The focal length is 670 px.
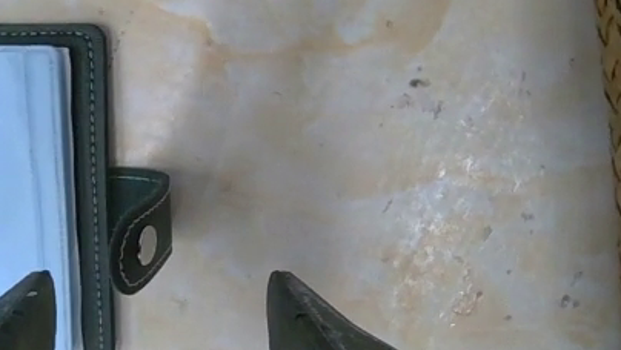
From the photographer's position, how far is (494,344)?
20.1cm

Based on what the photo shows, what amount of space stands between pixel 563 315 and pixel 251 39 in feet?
0.376

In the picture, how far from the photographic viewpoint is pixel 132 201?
0.187m

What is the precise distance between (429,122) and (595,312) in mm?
70

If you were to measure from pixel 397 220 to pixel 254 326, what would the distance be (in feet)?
0.172

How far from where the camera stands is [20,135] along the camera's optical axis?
0.182 meters

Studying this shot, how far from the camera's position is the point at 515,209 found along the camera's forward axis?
191mm

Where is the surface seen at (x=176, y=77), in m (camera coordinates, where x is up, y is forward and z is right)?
(0.027, 0.182, -0.037)

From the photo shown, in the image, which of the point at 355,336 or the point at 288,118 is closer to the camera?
the point at 355,336

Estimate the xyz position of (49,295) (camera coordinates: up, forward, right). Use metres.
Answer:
(-0.024, 0.127, -0.052)

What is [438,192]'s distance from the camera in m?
0.190

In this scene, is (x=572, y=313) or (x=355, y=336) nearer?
(x=355, y=336)

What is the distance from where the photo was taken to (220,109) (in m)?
0.184

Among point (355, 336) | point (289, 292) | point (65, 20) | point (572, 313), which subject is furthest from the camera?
point (572, 313)

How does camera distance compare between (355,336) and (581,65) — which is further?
(581,65)

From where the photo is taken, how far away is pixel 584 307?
0.198 meters

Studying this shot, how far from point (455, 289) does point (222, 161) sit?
7.5cm

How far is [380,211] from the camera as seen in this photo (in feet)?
0.627

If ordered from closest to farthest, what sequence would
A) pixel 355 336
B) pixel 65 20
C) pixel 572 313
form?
pixel 355 336 < pixel 65 20 < pixel 572 313

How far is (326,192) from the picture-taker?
0.623ft

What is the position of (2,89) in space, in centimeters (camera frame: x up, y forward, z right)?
(2.5, 17.9, -8.8)

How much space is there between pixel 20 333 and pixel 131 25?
10.2cm
